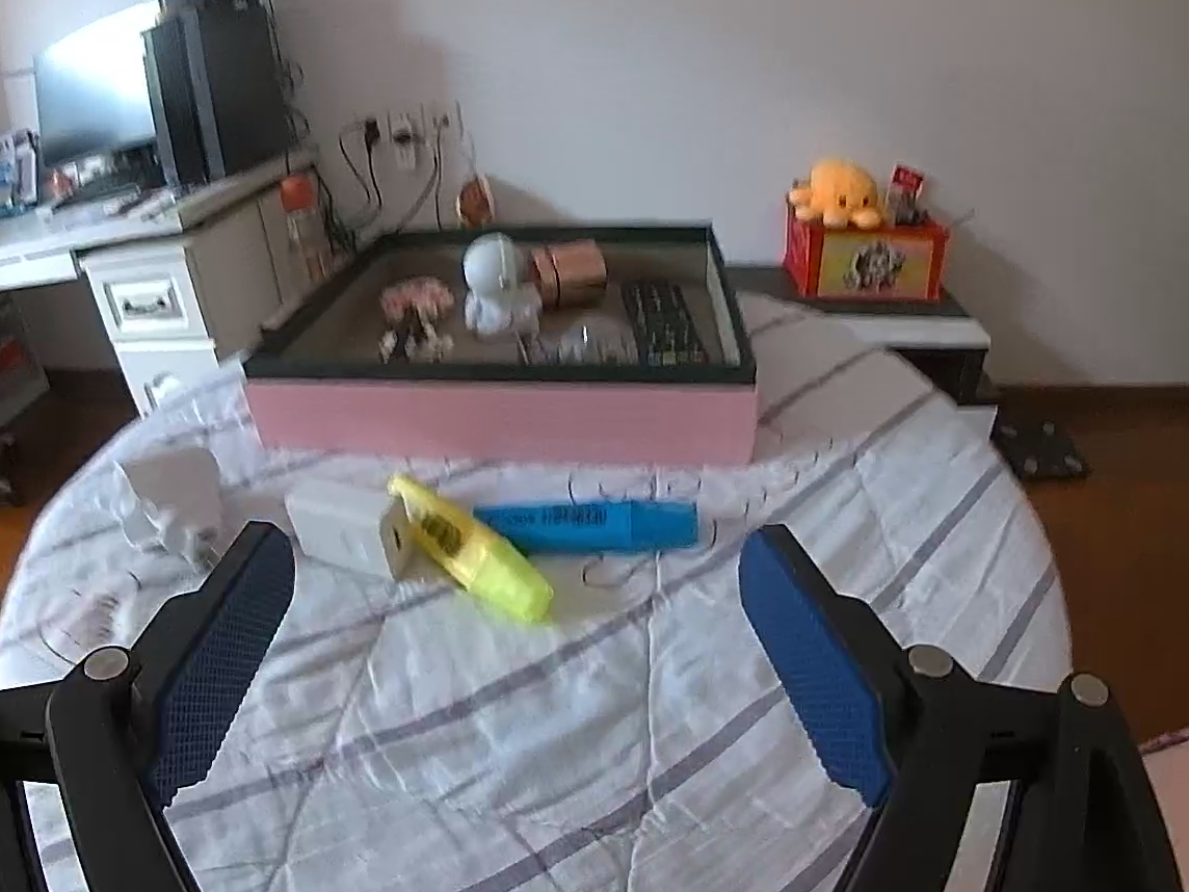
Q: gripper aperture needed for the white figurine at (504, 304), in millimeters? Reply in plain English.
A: The white figurine at (504, 304) is roughly 44mm across.
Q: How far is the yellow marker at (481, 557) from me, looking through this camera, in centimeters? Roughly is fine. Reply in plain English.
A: In this image, the depth of the yellow marker at (481, 557) is roughly 25cm.
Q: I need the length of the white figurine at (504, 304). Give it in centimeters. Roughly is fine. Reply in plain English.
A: The estimated length of the white figurine at (504, 304) is 7cm.
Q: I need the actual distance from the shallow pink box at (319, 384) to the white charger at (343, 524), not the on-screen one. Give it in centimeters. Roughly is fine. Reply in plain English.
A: The real-world distance between the shallow pink box at (319, 384) and the white charger at (343, 524) is approximately 10cm.
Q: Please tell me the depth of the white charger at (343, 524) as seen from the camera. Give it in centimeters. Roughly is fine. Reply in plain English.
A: The distance from the camera to the white charger at (343, 524) is 25cm.
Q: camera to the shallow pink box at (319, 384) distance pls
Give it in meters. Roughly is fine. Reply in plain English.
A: Measured from the camera, the shallow pink box at (319, 384) is 0.33m away.
